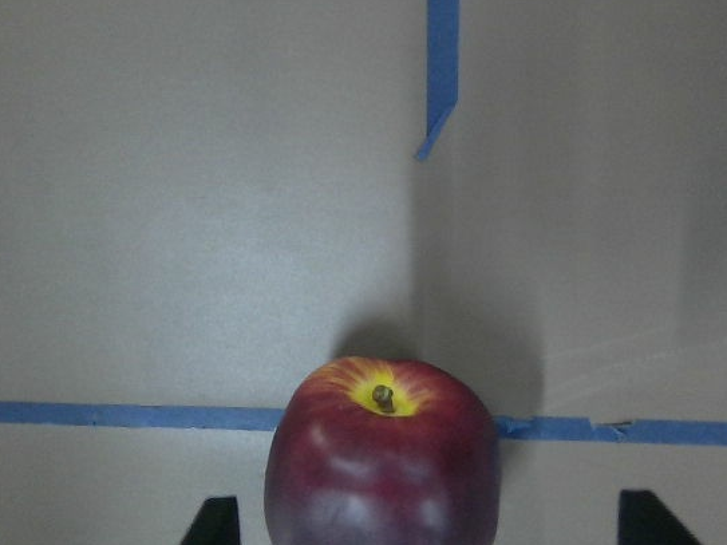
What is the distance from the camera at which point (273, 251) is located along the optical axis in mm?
223

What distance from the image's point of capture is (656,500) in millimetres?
134

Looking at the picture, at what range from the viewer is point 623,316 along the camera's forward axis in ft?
0.69

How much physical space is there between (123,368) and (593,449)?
0.18 metres

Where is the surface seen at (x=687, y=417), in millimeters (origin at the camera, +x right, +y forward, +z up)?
(116, 218, -52)

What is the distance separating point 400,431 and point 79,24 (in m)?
0.17

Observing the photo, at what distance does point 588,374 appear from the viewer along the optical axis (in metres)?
0.22

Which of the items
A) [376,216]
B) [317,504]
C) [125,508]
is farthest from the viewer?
[125,508]

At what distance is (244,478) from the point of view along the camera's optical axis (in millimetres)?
253

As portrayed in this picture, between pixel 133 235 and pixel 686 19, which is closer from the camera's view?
pixel 686 19

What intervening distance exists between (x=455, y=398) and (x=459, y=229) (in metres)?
0.06

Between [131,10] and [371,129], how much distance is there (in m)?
0.09

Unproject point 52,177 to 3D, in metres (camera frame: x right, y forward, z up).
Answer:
(-0.112, 0.228, 0.034)

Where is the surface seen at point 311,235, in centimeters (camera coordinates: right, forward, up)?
(-1.8, 22.0, 1.3)

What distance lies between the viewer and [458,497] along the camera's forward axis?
0.17 m

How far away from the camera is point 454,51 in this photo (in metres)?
0.20

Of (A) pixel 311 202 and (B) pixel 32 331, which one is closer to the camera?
(A) pixel 311 202

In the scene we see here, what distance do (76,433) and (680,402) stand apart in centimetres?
23.5

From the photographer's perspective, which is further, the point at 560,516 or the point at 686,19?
the point at 560,516

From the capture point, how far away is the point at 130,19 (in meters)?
0.21

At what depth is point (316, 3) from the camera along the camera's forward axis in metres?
0.20

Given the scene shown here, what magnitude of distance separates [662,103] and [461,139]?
0.06 metres

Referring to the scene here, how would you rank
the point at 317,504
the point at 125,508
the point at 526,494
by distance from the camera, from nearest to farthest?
1. the point at 317,504
2. the point at 526,494
3. the point at 125,508
